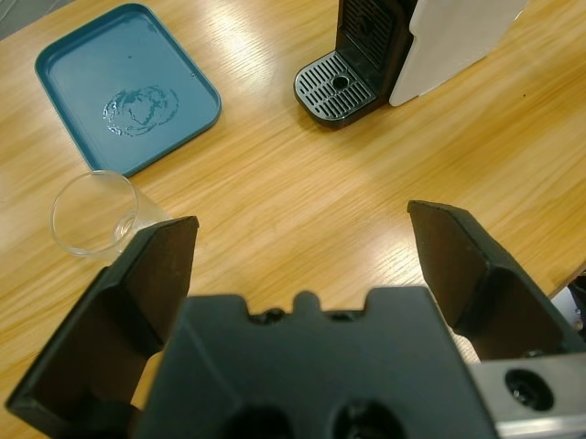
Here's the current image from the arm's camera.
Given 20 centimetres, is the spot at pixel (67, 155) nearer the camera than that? No.
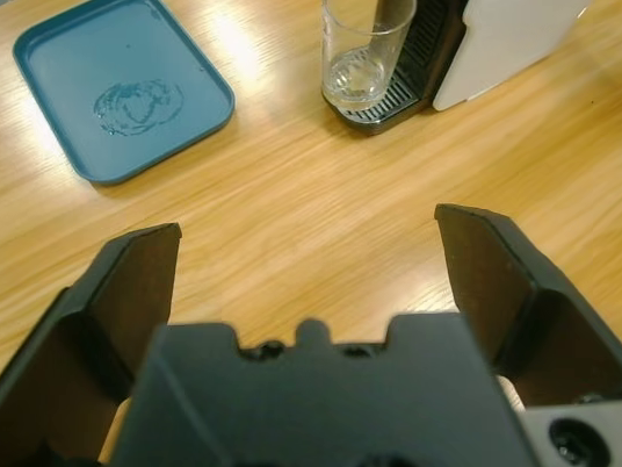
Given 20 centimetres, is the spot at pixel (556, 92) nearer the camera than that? No.
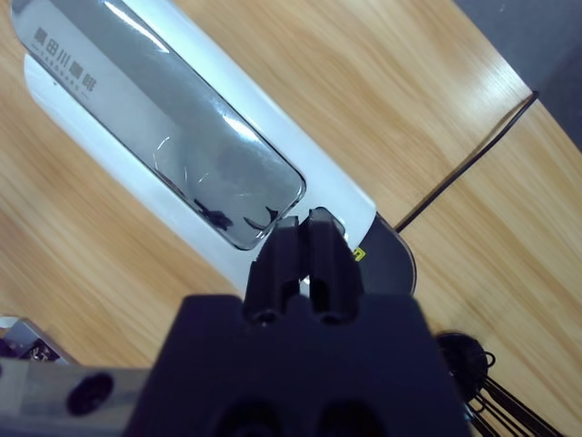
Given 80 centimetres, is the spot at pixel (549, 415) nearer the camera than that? Yes.
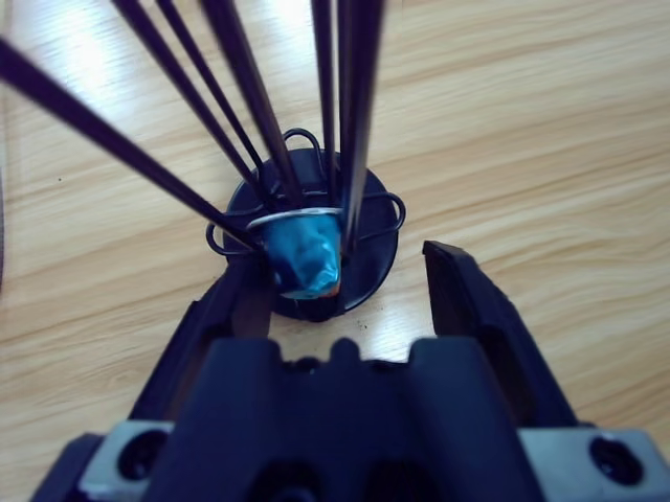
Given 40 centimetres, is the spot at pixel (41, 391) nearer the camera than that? Yes.
